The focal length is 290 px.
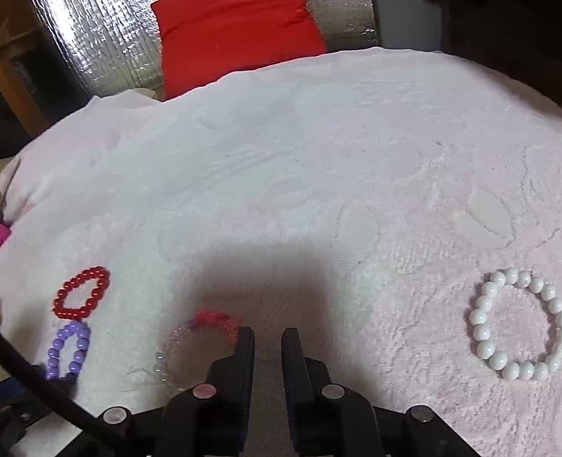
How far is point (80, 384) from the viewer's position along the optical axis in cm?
14.4

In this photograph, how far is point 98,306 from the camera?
18.7 cm

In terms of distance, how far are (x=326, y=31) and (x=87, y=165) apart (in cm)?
72.3

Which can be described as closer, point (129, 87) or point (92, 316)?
point (92, 316)

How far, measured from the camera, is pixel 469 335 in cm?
11.9

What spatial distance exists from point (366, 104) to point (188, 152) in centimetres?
20.2

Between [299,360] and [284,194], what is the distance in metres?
0.14

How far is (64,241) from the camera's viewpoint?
269 mm

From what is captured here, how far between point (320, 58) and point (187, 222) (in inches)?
16.66

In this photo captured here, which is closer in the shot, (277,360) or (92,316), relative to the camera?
(277,360)

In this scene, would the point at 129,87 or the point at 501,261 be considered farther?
the point at 129,87

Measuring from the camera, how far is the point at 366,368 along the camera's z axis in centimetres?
12.2

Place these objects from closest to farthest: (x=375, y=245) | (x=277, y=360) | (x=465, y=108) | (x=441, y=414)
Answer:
(x=441, y=414)
(x=277, y=360)
(x=375, y=245)
(x=465, y=108)

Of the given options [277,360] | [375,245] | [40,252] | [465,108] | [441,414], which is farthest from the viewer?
[40,252]

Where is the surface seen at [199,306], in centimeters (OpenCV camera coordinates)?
(-4.9, 4.7, 16.6)

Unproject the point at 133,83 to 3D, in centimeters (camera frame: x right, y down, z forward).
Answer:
(-48.7, -50.9, 81.2)

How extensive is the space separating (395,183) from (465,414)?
0.511 feet

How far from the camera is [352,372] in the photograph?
0.402ft

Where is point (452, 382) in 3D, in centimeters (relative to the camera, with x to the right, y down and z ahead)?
(8.3, 6.9, 10.6)

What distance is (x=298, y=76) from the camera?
407 millimetres

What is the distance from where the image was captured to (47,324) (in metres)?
0.19

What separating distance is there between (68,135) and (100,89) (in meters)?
0.48

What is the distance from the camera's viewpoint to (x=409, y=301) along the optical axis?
0.14m
